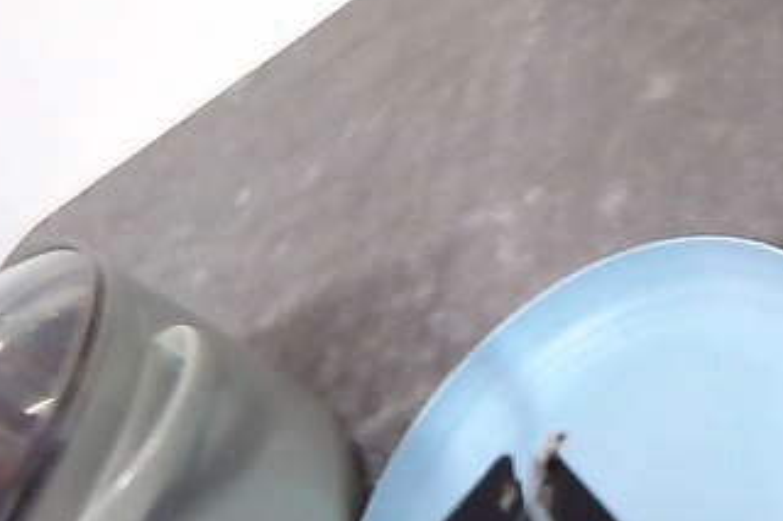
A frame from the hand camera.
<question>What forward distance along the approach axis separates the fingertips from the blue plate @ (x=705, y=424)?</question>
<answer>190 millimeters</answer>
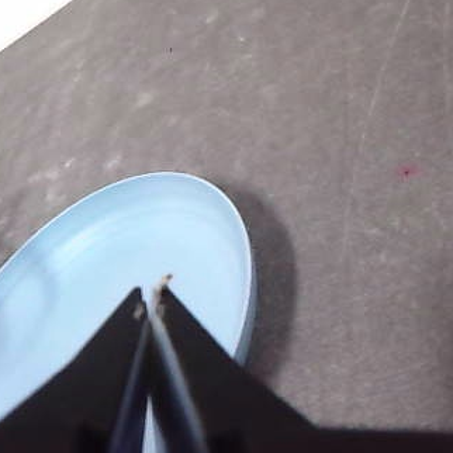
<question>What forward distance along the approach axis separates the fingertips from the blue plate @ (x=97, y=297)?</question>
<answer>186 millimeters</answer>
